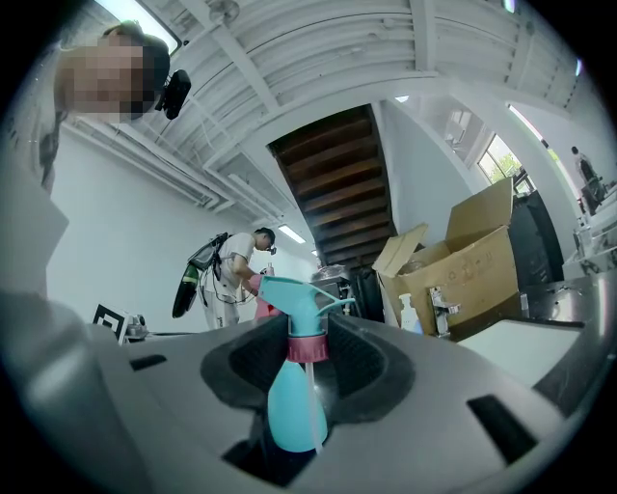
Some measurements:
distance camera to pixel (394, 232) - 209.6 centimetres
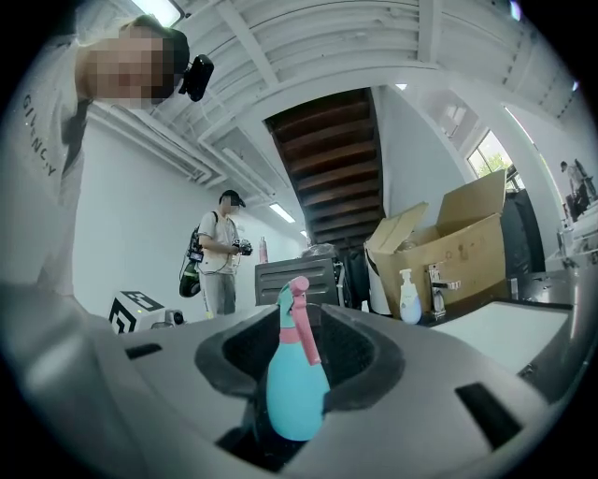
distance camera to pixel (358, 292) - 192.8 centimetres
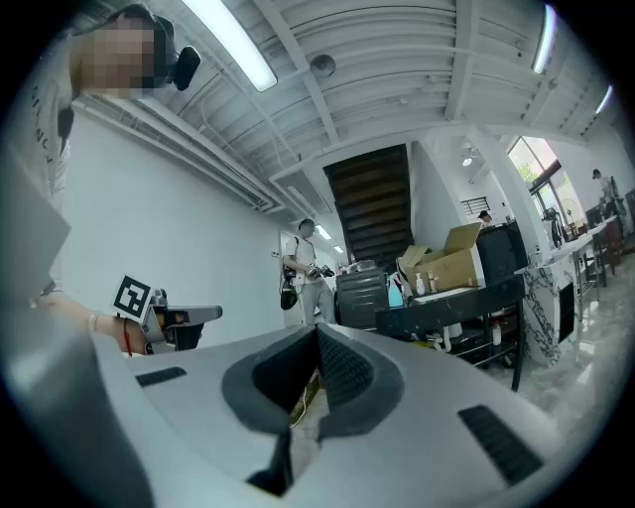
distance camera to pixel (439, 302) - 62.9 centimetres
